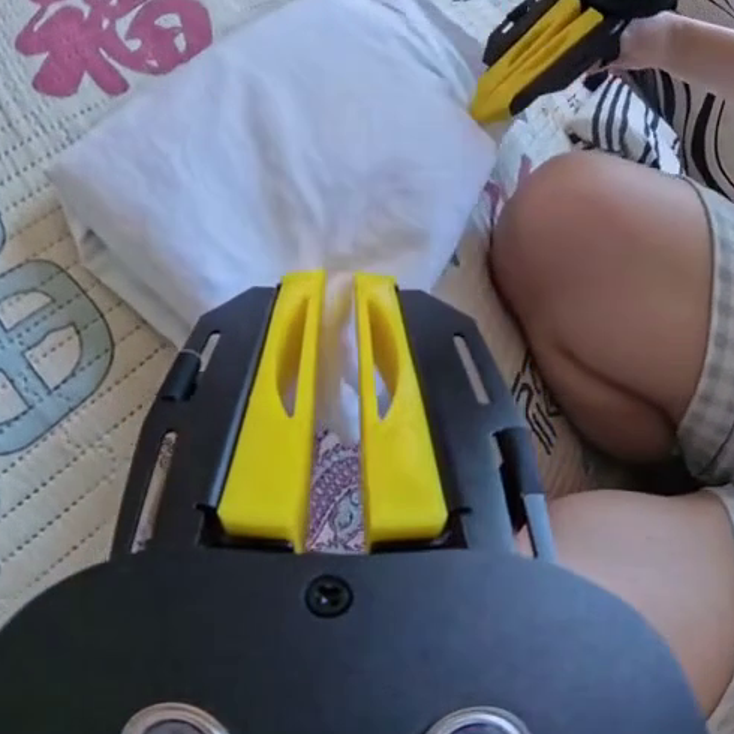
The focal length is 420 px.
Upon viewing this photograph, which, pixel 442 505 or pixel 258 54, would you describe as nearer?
pixel 442 505

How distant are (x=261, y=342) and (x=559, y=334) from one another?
22.6cm

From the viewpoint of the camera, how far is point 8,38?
12.4 cm

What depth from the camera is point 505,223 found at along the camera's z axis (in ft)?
0.885

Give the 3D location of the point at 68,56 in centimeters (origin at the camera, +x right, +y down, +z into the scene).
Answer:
(-16.0, -15.5, 14.3)

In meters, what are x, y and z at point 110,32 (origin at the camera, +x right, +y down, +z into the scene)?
(-0.146, -0.179, 0.155)

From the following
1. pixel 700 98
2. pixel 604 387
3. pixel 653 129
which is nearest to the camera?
pixel 604 387

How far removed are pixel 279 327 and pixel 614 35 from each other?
26.9 cm

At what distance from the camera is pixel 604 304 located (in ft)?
0.762

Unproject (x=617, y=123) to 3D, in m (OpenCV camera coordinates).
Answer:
(0.274, -0.238, 0.348)

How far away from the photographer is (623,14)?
0.167m

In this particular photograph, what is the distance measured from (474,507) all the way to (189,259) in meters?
0.134

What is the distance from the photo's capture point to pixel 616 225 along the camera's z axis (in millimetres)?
215

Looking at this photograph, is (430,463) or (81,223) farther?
(81,223)

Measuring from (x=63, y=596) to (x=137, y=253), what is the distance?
0.432ft

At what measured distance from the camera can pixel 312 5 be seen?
0.194 m

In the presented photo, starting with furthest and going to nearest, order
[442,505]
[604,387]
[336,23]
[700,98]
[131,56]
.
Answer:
1. [700,98]
2. [604,387]
3. [336,23]
4. [131,56]
5. [442,505]

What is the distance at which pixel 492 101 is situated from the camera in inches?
8.94

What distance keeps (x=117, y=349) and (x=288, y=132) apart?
0.127 meters

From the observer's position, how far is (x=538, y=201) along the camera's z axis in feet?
0.798

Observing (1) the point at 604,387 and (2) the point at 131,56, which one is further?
(1) the point at 604,387

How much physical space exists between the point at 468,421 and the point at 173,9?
0.908 feet

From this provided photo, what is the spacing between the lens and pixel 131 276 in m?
0.156
